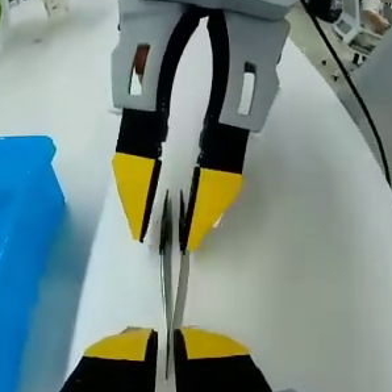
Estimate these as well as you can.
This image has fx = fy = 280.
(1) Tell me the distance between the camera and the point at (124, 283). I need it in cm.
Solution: 14.8
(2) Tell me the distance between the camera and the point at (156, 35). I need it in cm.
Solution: 11.7
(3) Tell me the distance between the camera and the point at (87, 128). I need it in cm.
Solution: 23.5
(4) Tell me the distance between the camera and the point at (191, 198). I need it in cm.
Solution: 14.2
